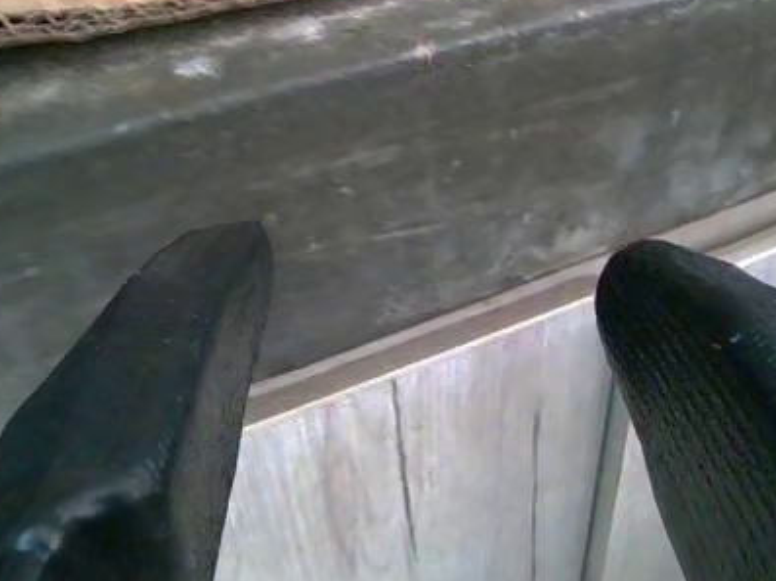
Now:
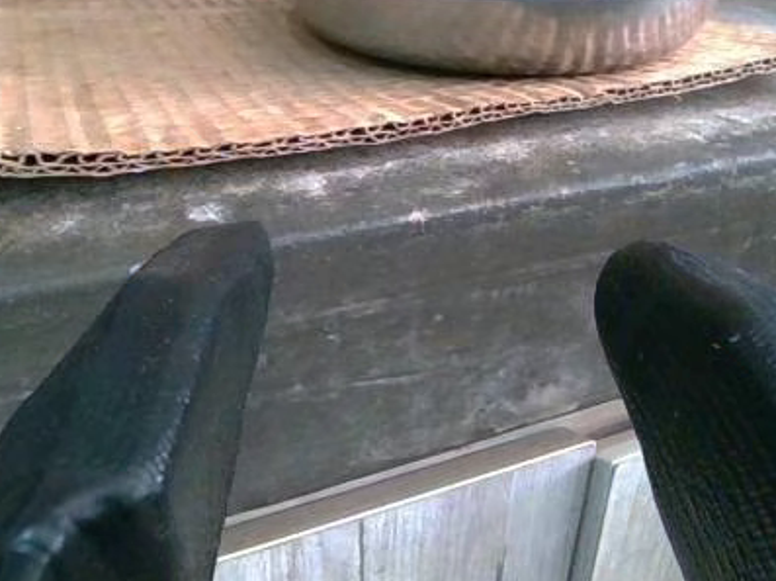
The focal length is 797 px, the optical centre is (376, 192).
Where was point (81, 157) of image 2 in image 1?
[50, 16]
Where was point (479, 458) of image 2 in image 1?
[509, 310]
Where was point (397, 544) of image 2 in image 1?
[432, 400]
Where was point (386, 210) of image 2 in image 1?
[389, 48]
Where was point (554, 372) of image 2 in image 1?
[582, 215]
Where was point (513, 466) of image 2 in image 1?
[544, 315]
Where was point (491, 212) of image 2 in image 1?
[503, 42]
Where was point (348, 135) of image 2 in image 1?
out of view
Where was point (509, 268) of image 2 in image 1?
[527, 104]
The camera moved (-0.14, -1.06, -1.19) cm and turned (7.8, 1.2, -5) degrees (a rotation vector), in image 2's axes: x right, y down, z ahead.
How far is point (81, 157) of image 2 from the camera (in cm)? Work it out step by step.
In image 1: (50, 16)
Lens distortion: small
Without the rotation = (50, 16) rotated by (-7.8, -1.2, 5) degrees = (50, 98)
Shift in y = 98 - 157 = -59 px
Pixels from centre = 98 - 192 = -94 px
Depth = (focal length × move down - pixels from centre × move ahead) / shift = (797 × (-1.06) - (-94) × (-1.19)) / (-59) = (-844.82 - 111.86) / (-59) = -956.68 / (-59) = 16.2 cm
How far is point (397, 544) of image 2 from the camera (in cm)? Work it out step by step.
In image 1: (432, 400)
Lens distortion: small
Without the rotation = (432, 400) rotated by (-7.8, -1.2, 5) degrees = (393, 524)
Shift in y = 524 - 544 = -20 px
Pixels from centre = 524 - 192 = 332 px
Depth = (focal length × move down - pixels from centre × move ahead) / shift = (797 × (-1.06) - 332 × (-1.19)) / (-20) = (-844.82 - (-395.08)) / (-20) = -449.74 / (-20) = 22.5 cm
